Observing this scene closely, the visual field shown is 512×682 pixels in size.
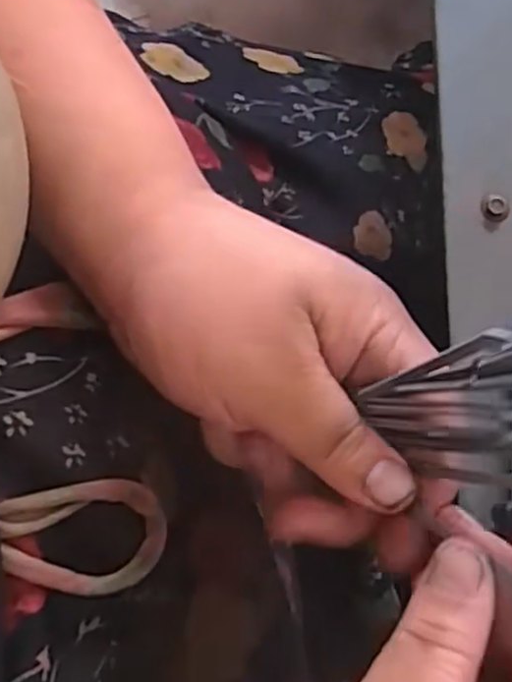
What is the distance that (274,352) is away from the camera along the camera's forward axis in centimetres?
20.7

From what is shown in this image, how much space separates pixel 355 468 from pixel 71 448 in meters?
0.085

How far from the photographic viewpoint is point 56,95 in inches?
8.92

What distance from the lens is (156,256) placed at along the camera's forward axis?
0.712 feet

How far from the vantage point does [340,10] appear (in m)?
0.931

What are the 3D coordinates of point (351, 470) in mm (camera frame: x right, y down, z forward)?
(28, 36, 216)

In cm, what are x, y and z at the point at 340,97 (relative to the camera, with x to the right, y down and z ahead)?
(5.1, -14.5, 43.5)

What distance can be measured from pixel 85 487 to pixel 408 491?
94mm

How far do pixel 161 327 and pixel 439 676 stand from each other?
114mm

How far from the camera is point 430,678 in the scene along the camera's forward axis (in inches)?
6.98

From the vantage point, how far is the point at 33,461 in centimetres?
22.7

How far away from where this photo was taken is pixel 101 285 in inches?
9.27

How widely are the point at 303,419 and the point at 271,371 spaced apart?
1.6cm

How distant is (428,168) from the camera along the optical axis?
1.404ft

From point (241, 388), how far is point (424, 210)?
25.6 cm

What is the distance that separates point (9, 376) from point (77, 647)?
3.18 inches

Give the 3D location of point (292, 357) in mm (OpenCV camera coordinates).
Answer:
(10, 4, 207)

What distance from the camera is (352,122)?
1.382 ft
